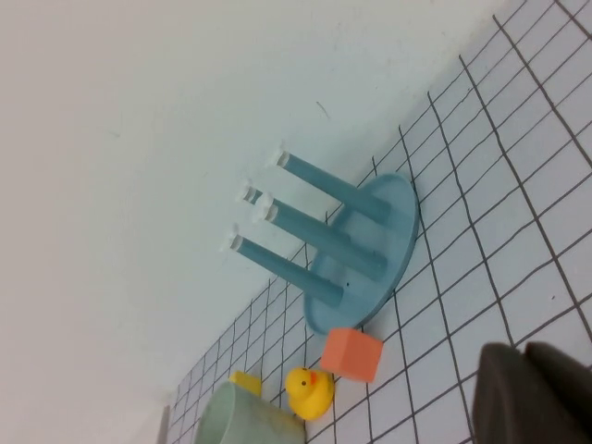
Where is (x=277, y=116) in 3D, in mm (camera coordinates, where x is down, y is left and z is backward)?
(-114, 10, -565)

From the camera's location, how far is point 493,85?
18.06 inches

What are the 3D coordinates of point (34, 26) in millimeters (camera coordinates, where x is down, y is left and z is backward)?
(-183, 229, -509)

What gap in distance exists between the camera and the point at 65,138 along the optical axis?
1.891ft

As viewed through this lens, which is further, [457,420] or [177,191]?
[177,191]

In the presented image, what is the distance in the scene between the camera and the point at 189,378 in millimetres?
782

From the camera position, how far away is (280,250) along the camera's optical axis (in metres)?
0.665

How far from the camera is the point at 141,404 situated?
0.837m

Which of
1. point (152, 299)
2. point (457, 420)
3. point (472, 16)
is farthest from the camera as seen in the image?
point (152, 299)

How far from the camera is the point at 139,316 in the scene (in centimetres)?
73.0

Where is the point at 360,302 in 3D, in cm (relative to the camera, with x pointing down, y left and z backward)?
(6.3, -6.2, -47.8)

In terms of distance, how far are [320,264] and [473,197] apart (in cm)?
19.7

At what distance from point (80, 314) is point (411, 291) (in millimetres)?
472

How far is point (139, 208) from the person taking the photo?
0.629 metres

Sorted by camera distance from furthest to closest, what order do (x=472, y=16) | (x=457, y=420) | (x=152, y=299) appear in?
(x=152, y=299), (x=472, y=16), (x=457, y=420)

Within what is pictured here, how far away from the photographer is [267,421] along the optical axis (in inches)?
17.83

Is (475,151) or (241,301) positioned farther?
(241,301)

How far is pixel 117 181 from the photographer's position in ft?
1.997

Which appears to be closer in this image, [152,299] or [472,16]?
[472,16]

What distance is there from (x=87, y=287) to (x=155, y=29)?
0.341 m

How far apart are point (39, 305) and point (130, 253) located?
0.505ft

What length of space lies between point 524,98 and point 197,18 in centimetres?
28.8

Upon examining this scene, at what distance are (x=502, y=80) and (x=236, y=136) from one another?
0.260 metres
